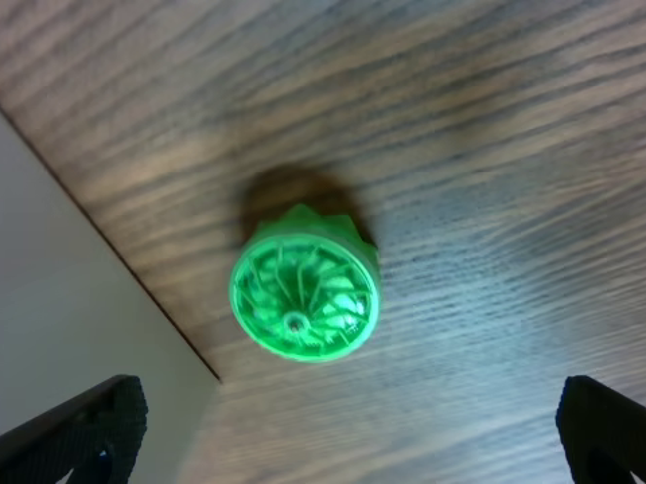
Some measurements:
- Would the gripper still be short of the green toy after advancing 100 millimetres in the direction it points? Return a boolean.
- false
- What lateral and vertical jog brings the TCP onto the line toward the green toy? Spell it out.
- left by thirteen millimetres, then up by zero millimetres
